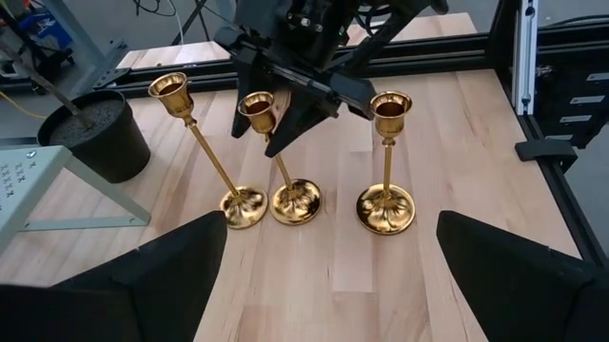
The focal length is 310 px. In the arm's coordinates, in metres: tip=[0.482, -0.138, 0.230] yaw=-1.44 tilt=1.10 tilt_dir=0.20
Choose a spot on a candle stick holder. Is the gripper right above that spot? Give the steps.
Candle stick holder: at (244, 203)
Where the gripper would land: below the image
Error right in the image ≈ -0.121 m
Error up in the image ≈ 0.177 m
Image right, in the arm's axes = (cos(yaw), sin(yaw)) = (cos(-1.44), sin(-1.44)) = (0.130, -0.991)
Image up, in the arm's axes = (-sin(yaw), cos(yaw)) = (0.991, 0.130)
Move = error right × image right + error up × image up = -0.121 × (0.130, -0.991) + 0.177 × (0.991, 0.130) = (0.160, 0.143) m
Goal = tip + move = (0.482, -0.138) + (0.160, 0.143) = (0.642, 0.005) m
Length of the move = √(0.160² + 0.143²) = 0.215 m
Lined up (within 0.02 m)? 0.215 ≥ 0.02, so no
